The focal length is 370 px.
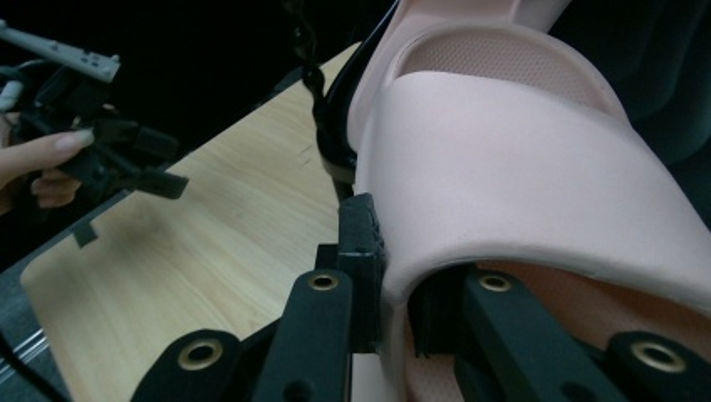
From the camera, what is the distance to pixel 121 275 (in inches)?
14.26

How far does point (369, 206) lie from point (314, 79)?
18.0cm

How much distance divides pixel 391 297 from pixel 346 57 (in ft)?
1.953

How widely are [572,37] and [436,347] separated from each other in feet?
0.775

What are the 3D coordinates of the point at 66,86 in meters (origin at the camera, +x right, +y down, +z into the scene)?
(-0.228, -0.090, 0.285)

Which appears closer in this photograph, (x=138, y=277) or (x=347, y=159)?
(x=347, y=159)

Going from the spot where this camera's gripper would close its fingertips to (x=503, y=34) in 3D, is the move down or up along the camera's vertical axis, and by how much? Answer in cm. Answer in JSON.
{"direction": "up", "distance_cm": 8.8}

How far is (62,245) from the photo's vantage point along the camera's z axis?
41.4cm

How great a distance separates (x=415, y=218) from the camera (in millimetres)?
88

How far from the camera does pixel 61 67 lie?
284 mm

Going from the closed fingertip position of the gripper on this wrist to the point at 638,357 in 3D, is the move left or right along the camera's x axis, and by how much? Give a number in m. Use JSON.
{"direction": "right", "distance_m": 0.033}

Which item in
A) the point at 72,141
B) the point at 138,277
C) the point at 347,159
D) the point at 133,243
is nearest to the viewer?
the point at 347,159

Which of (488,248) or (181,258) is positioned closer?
(488,248)

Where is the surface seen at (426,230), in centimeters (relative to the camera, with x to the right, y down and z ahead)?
(1.6, 0.7, 8.3)

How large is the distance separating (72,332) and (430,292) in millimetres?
378

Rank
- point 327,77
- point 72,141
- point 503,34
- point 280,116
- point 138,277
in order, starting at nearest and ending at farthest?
point 503,34
point 72,141
point 138,277
point 280,116
point 327,77

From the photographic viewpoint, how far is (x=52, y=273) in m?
0.383

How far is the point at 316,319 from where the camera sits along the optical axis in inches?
2.36

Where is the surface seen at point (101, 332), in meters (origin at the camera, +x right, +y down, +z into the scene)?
(-0.223, 0.117, 0.319)

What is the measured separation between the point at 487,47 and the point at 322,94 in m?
0.122

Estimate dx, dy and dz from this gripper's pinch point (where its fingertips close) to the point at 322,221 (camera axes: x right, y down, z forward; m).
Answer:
(-0.040, 0.015, 0.248)

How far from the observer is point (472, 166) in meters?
0.095

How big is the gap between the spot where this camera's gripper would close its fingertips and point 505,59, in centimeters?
12.4

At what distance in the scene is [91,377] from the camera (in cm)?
29.0

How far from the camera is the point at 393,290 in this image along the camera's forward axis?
82 mm

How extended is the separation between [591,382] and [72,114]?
37.5 cm

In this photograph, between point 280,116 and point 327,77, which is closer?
point 280,116
